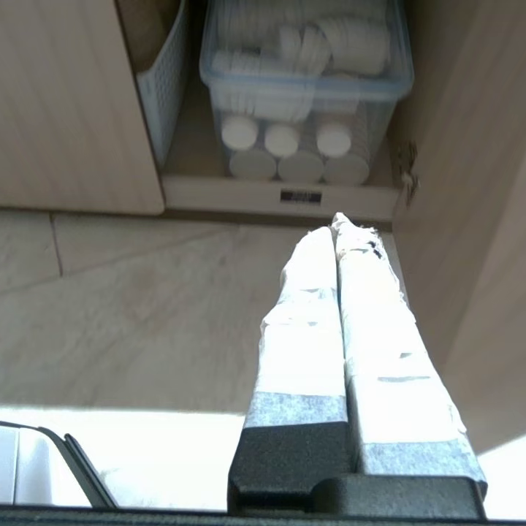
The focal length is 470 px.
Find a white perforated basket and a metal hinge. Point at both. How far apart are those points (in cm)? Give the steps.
White perforated basket: at (163, 81), depth ≈ 73.6 cm
Metal hinge: at (406, 152), depth ≈ 76.7 cm
Offset across the image ≈ 40.4 cm
Depth offset = 76.7 - 73.6 = 3.1 cm
Distance = √(offset across the image² + depth offset²) = √(40.4² + 3.1²) = 40.5 cm
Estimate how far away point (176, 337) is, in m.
0.764
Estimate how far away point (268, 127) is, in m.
0.743
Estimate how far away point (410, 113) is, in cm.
75.6
